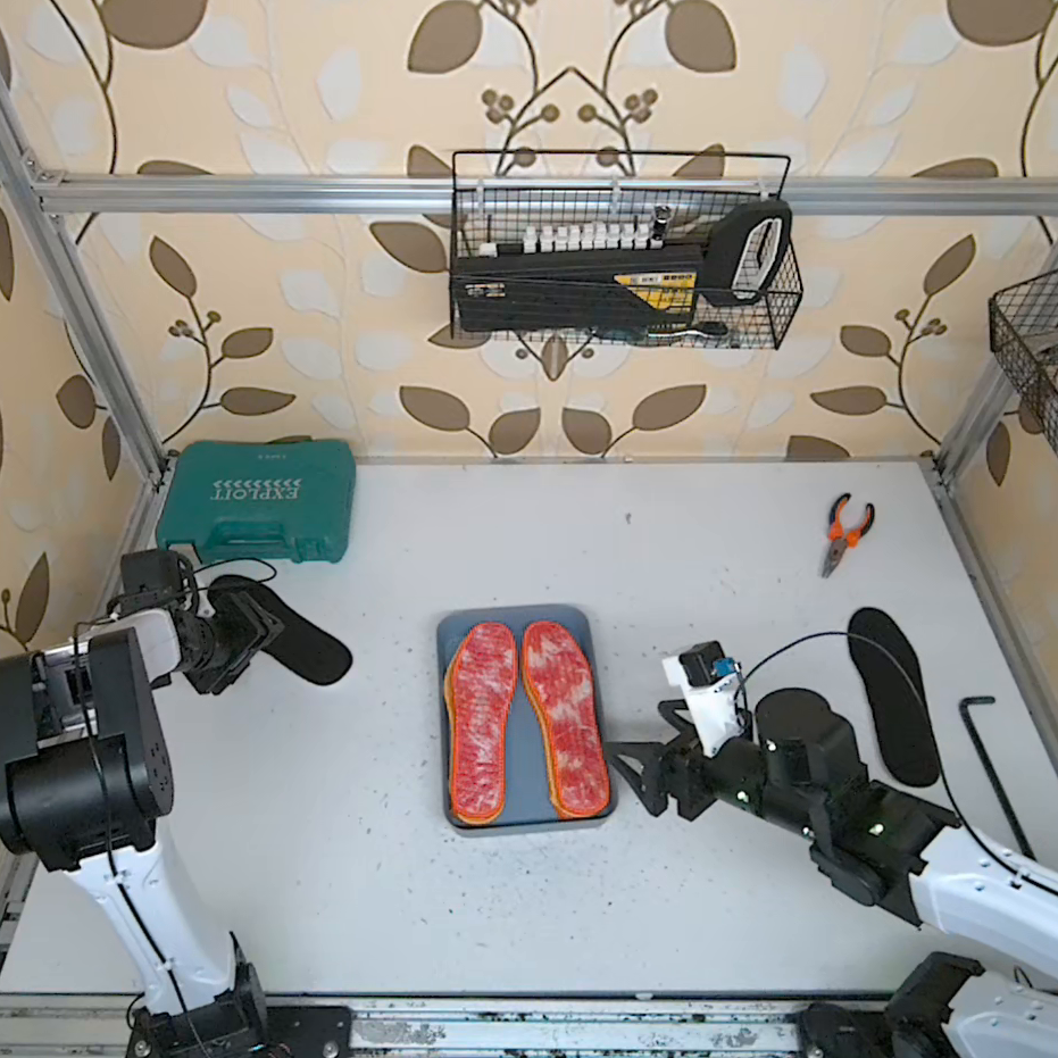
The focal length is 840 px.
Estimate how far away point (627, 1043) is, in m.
0.76
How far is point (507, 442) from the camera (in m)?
1.24
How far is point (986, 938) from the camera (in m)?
0.55
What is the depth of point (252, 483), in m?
1.14
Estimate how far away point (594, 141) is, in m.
0.90
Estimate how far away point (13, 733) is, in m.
0.52
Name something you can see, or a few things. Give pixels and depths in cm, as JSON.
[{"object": "orange handled pliers", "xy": [840, 536], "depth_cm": 113.1}]
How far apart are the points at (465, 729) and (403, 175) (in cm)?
62.1
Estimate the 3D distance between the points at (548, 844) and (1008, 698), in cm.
59.1
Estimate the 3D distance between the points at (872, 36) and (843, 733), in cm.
68.4
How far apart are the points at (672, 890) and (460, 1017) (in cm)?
24.1
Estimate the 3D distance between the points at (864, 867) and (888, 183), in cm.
73.4
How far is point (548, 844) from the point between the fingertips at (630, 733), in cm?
16.9
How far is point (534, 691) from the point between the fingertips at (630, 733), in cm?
17.9
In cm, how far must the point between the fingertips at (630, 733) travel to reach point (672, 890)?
18.1
